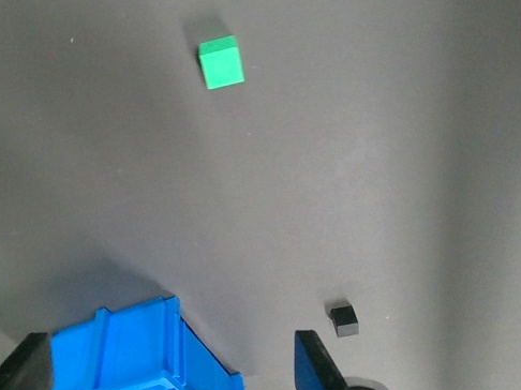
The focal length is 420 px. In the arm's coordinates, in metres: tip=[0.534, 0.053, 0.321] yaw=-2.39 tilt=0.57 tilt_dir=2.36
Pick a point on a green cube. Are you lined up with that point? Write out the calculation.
Green cube: pixel (220, 61)
Going straight down, the gripper lands at: (180, 65)
Gap right in the image ≈ 0.038 m
Gap up in the image ≈ 0.015 m
Image right, in the arm's axes = (cos(yaw), sin(yaw)) = (cos(-2.39), sin(-2.39)) = (-0.731, -0.683)
Image up, in the arm's axes = (-sin(yaw), cos(yaw)) = (0.683, -0.731)
Move = gap right × image right + gap up × image up = 0.038 × (-0.731, -0.683) + 0.015 × (0.683, -0.731) = (-0.018, -0.037) m
New position = tip + move = (0.534, 0.053) + (-0.018, -0.037) = (0.516, 0.016) m
Length of the move = √((-0.018)² + (-0.037)²) = 0.041 m
Lined up (within 0.02 m)? 0.041 ≥ 0.02, so no
